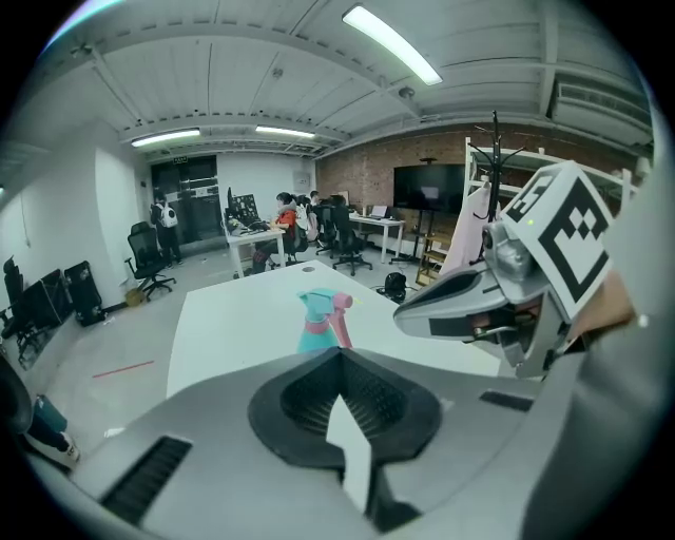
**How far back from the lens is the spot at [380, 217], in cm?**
Around 310 centimeters.

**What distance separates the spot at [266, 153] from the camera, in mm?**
I'd estimate 3862 millimeters.

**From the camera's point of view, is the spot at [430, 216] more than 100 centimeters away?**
yes

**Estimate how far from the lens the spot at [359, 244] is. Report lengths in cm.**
Around 242 centimeters.

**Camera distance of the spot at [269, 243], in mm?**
Depth: 2041 millimeters.

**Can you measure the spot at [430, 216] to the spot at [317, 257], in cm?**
It's about 215 centimeters.

